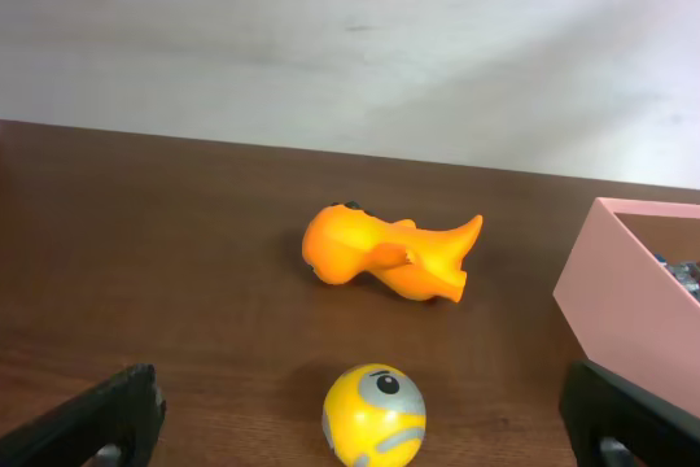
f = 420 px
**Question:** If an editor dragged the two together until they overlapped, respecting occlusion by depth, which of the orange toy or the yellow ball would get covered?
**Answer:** The orange toy.

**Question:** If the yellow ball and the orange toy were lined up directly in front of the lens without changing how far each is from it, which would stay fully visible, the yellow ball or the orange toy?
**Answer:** The yellow ball.

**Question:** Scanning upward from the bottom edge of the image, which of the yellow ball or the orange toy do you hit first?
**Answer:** The yellow ball.

